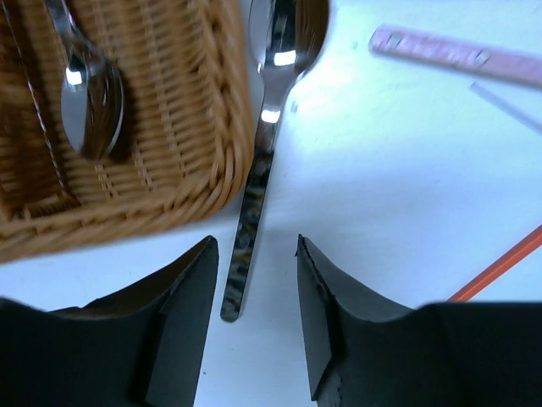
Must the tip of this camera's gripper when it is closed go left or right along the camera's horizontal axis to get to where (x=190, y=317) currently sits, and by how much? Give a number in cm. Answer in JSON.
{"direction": "left", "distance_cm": 1.7}

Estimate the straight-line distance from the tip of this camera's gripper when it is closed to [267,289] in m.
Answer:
0.08

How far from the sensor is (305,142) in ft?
0.64

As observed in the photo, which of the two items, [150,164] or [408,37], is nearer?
[408,37]

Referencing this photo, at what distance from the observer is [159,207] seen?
0.15 meters

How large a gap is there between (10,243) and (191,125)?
0.11m

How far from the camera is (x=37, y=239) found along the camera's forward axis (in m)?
0.15

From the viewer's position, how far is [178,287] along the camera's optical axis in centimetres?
8.8

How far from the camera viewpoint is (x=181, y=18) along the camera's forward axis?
0.18 m

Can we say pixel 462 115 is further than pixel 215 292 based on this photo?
No

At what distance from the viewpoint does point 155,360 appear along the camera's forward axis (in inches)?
2.67

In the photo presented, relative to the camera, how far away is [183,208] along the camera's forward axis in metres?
0.14

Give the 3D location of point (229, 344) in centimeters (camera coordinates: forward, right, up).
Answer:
(22.6, -2.8, -9.3)

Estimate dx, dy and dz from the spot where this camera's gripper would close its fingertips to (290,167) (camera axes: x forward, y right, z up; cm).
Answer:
(5.0, 1.8, 4.1)

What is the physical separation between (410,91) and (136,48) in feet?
0.51

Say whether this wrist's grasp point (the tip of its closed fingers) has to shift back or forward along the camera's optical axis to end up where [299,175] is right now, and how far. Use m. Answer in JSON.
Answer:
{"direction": "forward", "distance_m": 0.051}

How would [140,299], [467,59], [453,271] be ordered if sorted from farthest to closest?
[453,271] > [467,59] > [140,299]

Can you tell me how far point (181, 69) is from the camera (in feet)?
0.61

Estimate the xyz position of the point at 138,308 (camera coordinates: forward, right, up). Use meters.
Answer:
(0.071, -0.029, -0.021)

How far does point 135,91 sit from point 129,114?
0.042 feet

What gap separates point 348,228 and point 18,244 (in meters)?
0.17

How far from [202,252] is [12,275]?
0.19m

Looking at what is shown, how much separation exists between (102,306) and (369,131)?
16.6cm

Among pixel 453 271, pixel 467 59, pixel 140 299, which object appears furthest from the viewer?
pixel 453 271

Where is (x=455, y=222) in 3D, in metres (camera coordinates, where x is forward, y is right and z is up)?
(0.197, 0.110, -0.008)

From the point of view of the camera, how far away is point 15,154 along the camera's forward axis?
16.7cm

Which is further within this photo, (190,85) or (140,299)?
(190,85)
